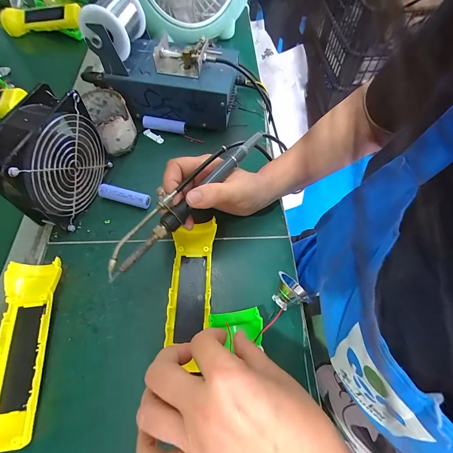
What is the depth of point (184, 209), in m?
0.243
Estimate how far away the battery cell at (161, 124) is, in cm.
40.0
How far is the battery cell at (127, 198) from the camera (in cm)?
33.5
